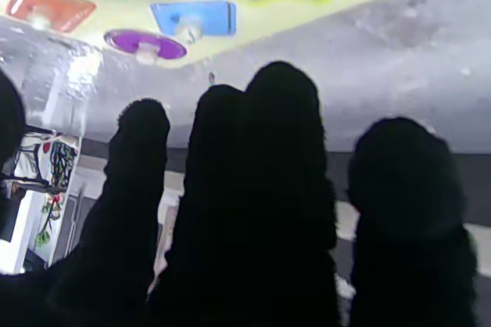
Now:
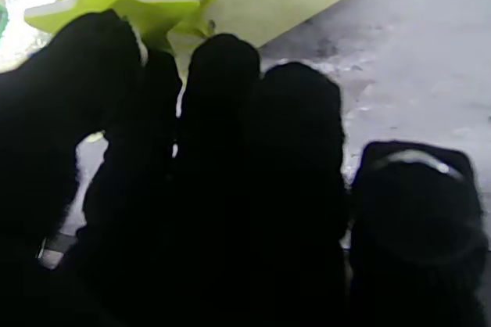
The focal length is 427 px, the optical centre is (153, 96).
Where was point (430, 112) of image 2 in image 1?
[490, 47]
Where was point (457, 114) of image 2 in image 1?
out of view
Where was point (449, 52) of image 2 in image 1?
out of view
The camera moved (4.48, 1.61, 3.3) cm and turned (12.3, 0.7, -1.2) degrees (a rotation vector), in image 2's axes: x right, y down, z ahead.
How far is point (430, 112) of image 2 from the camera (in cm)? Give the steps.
In image 1: (490, 47)
Lens distortion: small
Corrected for the turn = (490, 47) rotated by (-12.3, -0.7, 1.2) degrees = (482, 146)
Disparity in x = 482 - 430 = 52 px
Pixels from centre = 482 - 153 = 329 px
Depth = (focal length · move right - pixels from centre · move ahead) / disparity = (427 · 4.48 - 329 · 3.3) / 52 = (1912.96 - 1085.7) / 52 = 827.26 / 52 = 15.9 cm
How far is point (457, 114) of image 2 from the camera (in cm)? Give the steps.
In image 1: out of view, so can't triangulate
Depth ≈ 15.3 cm
